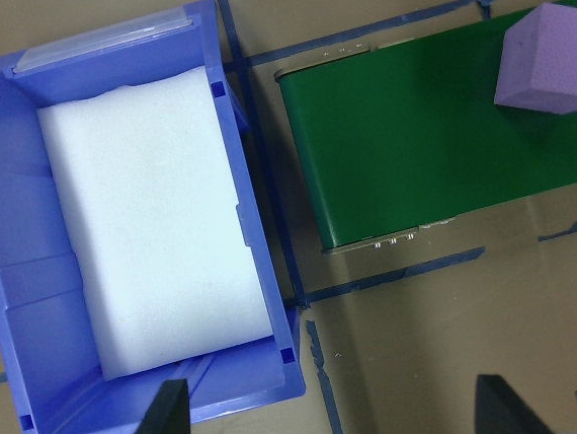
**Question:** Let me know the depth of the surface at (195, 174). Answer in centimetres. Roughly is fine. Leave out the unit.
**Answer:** 43

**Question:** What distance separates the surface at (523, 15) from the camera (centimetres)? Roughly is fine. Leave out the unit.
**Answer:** 38

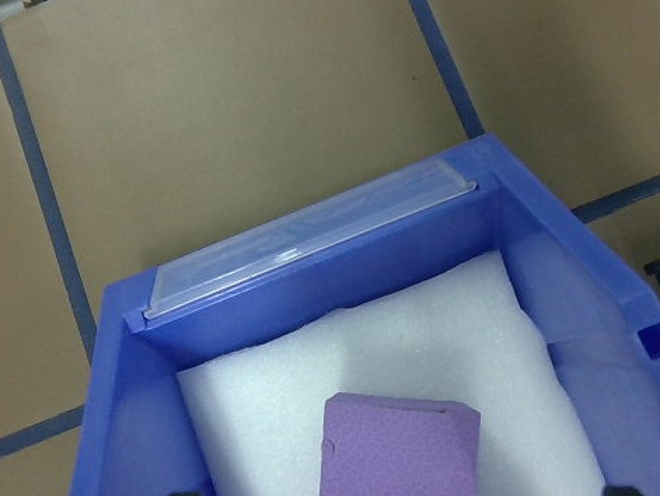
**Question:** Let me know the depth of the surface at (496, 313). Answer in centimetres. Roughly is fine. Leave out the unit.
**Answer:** 29

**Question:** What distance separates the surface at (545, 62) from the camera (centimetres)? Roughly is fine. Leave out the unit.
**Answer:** 34

